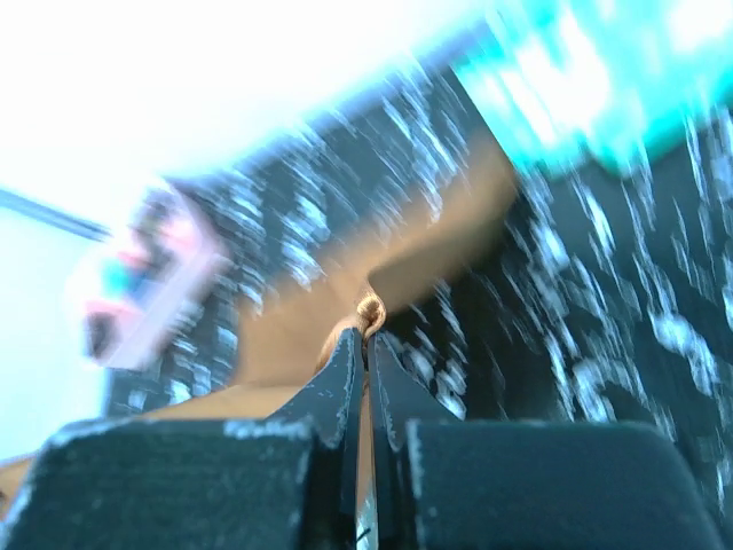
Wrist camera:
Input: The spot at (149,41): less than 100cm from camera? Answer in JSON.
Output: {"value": true}
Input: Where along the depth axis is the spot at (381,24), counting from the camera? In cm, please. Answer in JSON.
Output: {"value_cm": 61.0}
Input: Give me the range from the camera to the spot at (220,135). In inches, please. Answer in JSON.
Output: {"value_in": 30.6}
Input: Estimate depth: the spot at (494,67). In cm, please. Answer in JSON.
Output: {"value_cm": 56.8}
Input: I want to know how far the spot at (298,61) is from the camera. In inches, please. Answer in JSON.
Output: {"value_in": 25.8}
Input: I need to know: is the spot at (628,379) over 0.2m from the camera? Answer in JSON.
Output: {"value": true}
